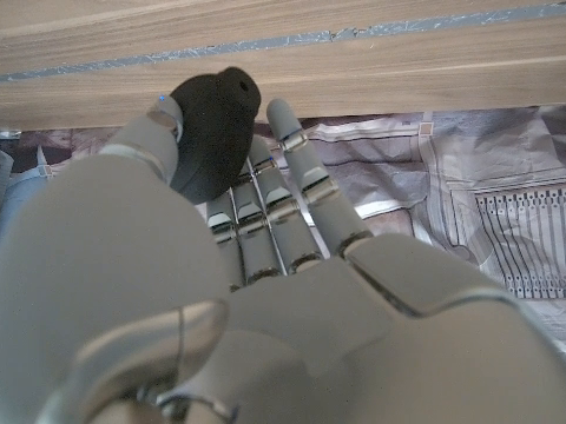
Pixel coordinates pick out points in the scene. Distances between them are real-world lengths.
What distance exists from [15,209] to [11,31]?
553 mm

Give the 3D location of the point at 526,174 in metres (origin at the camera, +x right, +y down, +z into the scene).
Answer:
(0.414, -0.058, 0.522)

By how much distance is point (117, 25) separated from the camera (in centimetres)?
26.7

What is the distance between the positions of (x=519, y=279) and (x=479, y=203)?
0.440 ft

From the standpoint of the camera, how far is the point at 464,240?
531 millimetres

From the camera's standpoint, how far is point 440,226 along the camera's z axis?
0.537 m

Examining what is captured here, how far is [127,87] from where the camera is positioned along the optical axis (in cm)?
41.2

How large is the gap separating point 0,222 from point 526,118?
1.187 m

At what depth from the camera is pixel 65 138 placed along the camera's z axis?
63.2 centimetres

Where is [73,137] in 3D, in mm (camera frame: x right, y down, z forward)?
(-552, -181, 629)

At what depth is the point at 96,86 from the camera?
0.404 m

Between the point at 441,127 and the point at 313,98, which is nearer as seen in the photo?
the point at 313,98

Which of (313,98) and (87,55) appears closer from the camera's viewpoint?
(87,55)

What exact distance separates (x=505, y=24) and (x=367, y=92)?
0.577 ft

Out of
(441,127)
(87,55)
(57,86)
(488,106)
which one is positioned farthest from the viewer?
(441,127)

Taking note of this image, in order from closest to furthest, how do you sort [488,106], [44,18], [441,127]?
[44,18], [488,106], [441,127]

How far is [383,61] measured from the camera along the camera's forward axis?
0.361 metres

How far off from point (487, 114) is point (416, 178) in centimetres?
16.9

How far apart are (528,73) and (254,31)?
37.5 centimetres

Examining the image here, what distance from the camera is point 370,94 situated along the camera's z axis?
1.526 ft

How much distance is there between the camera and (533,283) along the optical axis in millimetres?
512

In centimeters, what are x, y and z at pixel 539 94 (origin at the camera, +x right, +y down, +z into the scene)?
(39.7, -16.9, 48.1)

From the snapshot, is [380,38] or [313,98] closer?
[380,38]
